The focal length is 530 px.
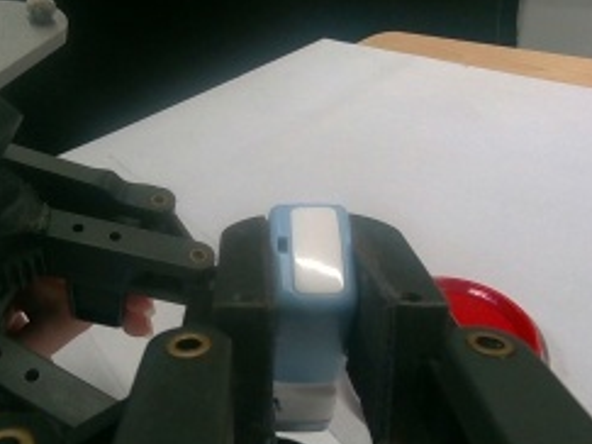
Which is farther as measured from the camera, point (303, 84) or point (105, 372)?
point (303, 84)

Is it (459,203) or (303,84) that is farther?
(303,84)

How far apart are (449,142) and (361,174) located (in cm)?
6.9

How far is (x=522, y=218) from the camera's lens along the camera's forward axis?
0.987 ft

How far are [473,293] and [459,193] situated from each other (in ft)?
0.34

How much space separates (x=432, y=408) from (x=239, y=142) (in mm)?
384

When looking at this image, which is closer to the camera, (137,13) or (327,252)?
(327,252)

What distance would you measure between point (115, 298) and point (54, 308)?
0.03m

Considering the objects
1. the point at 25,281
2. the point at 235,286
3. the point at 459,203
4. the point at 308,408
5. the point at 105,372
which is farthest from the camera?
the point at 459,203

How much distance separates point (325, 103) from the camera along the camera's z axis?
474 mm

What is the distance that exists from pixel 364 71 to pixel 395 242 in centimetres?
45.1

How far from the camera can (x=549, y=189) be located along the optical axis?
1.045 feet

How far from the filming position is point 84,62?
2.335ft

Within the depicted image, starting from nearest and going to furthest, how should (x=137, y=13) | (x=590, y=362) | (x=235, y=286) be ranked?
(x=235, y=286) < (x=590, y=362) < (x=137, y=13)

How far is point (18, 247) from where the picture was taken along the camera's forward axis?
13.6 centimetres

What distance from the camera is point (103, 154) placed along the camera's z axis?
0.47 metres

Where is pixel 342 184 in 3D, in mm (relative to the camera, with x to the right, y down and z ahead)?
(31, -25, 364)

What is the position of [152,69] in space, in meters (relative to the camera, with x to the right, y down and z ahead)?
(-0.217, -0.230, 0.789)

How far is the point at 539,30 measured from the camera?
1645mm

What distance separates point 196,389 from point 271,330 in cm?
1.7

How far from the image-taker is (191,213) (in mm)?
366

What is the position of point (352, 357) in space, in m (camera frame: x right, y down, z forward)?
(0.009, 0.023, 0.091)

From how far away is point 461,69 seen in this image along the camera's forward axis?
483 mm
